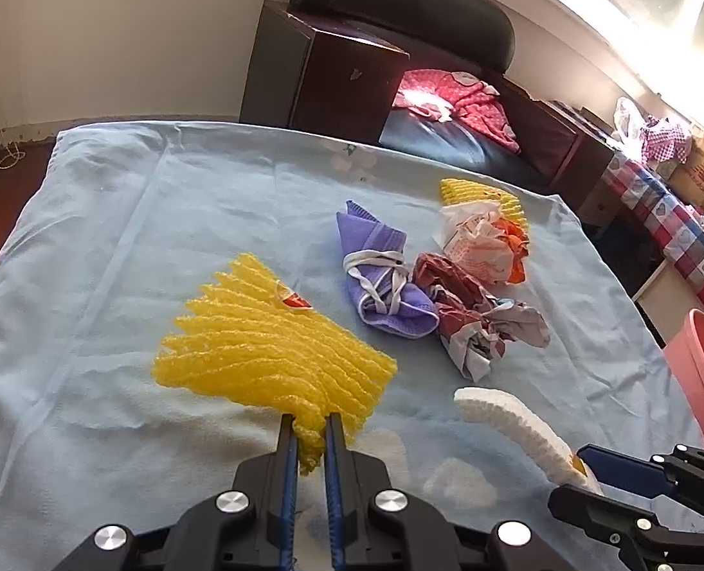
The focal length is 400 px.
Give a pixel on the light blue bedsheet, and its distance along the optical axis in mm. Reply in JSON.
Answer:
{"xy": [90, 290], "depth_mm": 165}

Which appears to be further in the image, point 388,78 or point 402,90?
point 402,90

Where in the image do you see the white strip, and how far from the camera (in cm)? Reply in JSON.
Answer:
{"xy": [515, 425], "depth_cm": 15.5}

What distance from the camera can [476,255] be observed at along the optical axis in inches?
10.21

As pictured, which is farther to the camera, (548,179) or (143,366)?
(548,179)

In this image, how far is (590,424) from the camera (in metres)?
0.213

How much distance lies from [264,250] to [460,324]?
0.116 metres

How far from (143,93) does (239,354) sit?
4.544 feet

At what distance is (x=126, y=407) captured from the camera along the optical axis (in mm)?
133

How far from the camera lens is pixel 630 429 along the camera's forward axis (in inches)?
8.72

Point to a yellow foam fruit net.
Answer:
(270, 351)

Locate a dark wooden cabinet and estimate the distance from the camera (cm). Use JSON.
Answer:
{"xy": [322, 72], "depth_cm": 61.2}

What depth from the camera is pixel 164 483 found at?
4.65 inches

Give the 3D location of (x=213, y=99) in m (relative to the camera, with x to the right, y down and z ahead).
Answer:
(-0.468, -0.672, 1.231)

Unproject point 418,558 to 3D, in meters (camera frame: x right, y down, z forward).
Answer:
(0.013, 0.048, 0.058)

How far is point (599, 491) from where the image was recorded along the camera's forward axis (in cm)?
14.5

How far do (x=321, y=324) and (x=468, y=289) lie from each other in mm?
109

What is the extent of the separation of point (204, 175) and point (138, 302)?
4.93 inches

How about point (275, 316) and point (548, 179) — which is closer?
point (275, 316)

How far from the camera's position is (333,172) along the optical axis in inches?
12.32

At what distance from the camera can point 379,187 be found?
0.324 metres
